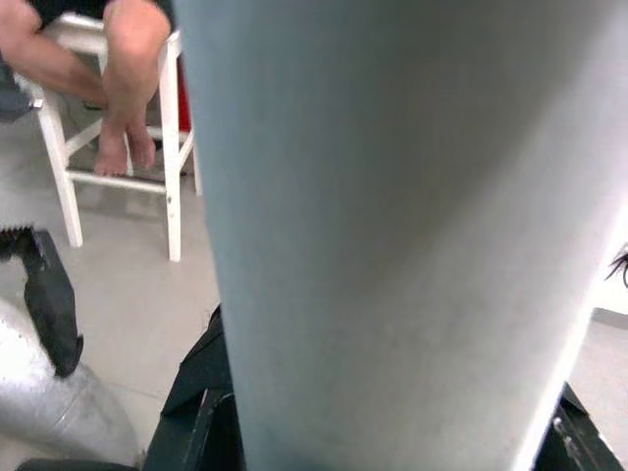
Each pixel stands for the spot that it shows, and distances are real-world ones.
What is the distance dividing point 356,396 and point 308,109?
0.04 meters

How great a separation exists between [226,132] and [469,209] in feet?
0.10

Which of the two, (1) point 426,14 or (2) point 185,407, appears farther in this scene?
(2) point 185,407

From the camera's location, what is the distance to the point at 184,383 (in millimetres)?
68

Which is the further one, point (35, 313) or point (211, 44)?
point (35, 313)

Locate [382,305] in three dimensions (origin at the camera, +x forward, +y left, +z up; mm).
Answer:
(48, -8, -9)

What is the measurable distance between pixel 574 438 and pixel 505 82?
55 millimetres

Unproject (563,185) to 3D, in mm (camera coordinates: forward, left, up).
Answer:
(43, -27, 5)

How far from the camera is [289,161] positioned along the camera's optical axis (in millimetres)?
45

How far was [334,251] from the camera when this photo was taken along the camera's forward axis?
0.153 feet

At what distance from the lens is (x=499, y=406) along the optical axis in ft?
0.18

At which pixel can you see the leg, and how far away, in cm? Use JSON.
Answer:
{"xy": [392, 236], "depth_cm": 4.5}

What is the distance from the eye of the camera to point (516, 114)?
41 millimetres

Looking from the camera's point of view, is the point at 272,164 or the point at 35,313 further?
the point at 35,313

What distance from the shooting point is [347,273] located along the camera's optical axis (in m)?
0.05

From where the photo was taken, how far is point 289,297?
0.05 metres

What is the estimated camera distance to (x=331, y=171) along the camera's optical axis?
44 millimetres

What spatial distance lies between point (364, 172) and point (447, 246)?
1.3 centimetres

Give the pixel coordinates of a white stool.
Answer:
(172,177)
